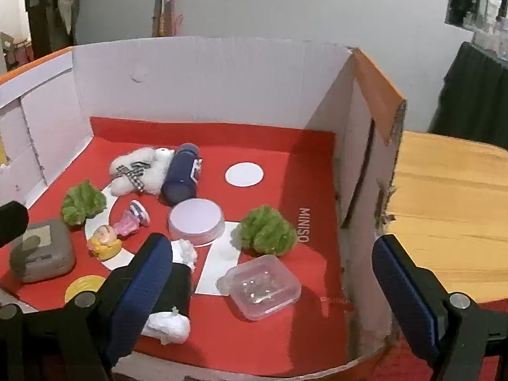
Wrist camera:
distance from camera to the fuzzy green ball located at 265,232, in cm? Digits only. 16.2
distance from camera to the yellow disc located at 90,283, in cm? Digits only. 13.1
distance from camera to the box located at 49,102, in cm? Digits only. 21.1
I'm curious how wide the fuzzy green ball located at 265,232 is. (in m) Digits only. 0.031
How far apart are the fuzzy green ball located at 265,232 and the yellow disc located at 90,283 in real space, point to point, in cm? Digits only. 10.3
